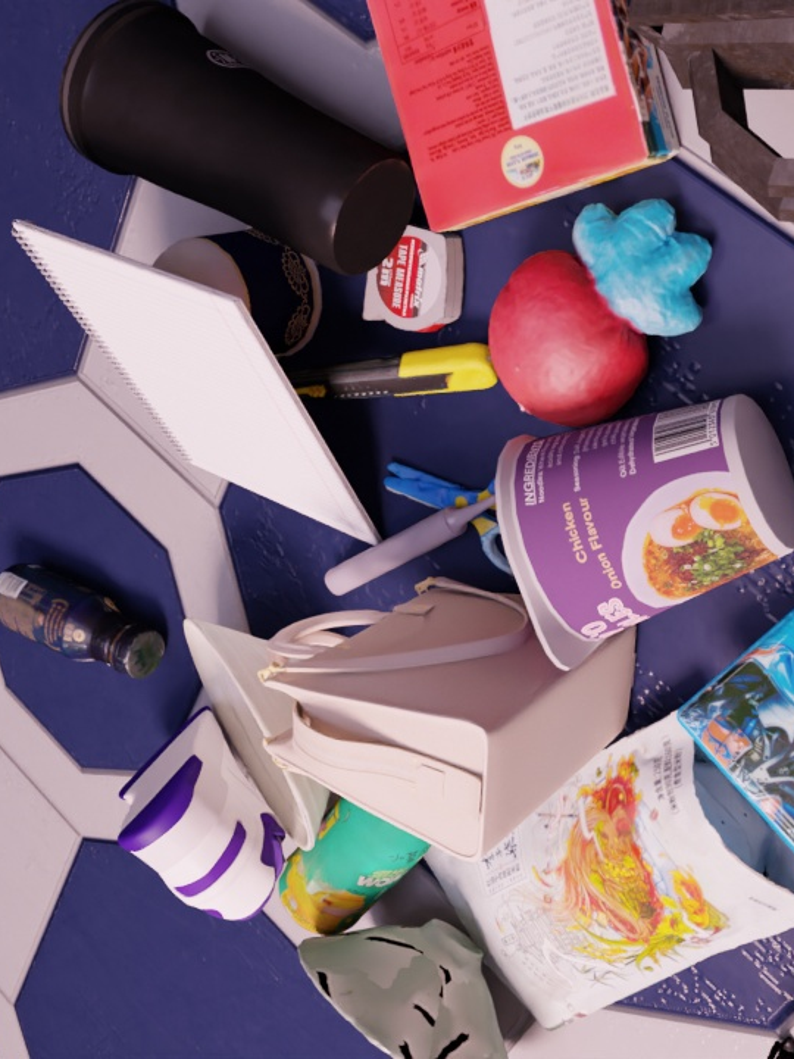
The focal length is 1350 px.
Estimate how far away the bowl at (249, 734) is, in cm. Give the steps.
Edge pixels: (211, 623), (309, 848)
Actual size ≈ 16.7 cm
Size in the image = √((309 − 211)² + (848 − 623)²) = 245 px
Distance = focal length × actual size ÷ size in the image = 1350 × 16.7 ÷ 245 = 92.0 cm
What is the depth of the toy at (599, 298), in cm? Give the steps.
Edge pixels: (677, 215), (506, 391)
Actual size ≈ 13.0 cm
Size in the image = √((677 − 506)² + (391 − 215)²) = 245 px
Distance = focal length × actual size ÷ size in the image = 1350 × 13.0 ÷ 245 = 71.6 cm
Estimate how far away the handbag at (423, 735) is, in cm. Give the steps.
Edge pixels: (259, 674), (634, 674)
Actual size ≈ 21.3 cm
Size in the image = 634 − 259 = 375 px
Distance = focal length × actual size ÷ size in the image = 1350 × 21.3 ÷ 375 = 76.7 cm
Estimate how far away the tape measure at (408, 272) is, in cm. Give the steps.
Edge pixels: (413, 226), (413, 332)
Actual size ≈ 6.2 cm
Size in the image = 332 − 226 = 106 px
Distance = focal length × actual size ÷ size in the image = 1350 × 6.2 ÷ 106 = 79.0 cm
